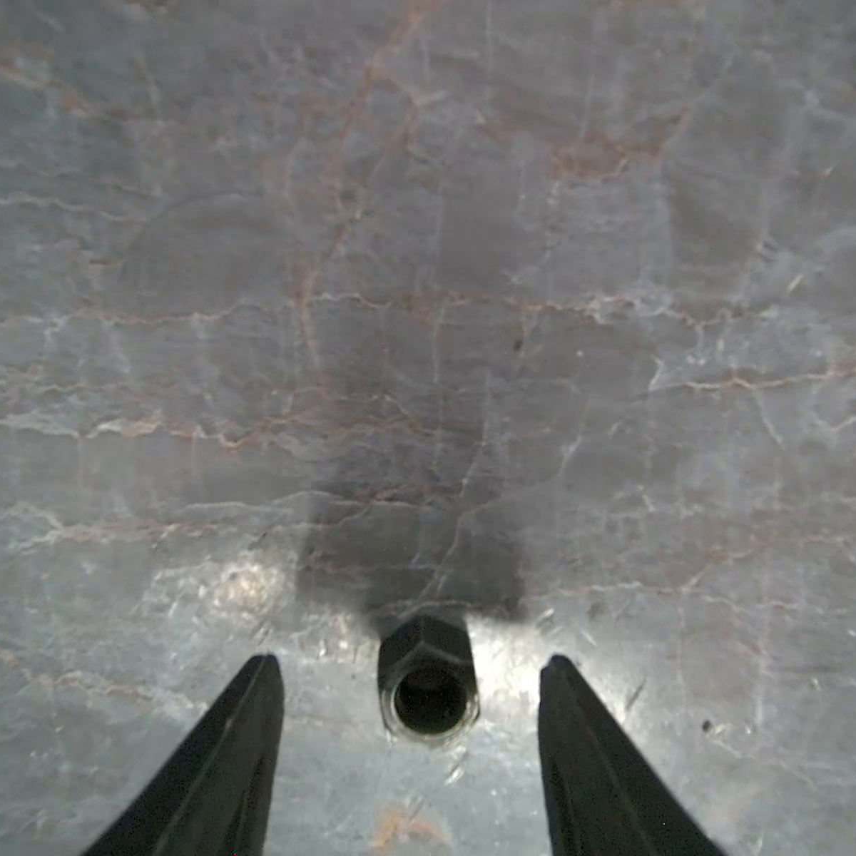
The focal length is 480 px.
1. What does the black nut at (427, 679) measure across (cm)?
2.0 centimetres.
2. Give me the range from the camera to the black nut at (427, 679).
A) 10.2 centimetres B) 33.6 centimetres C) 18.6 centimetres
A)
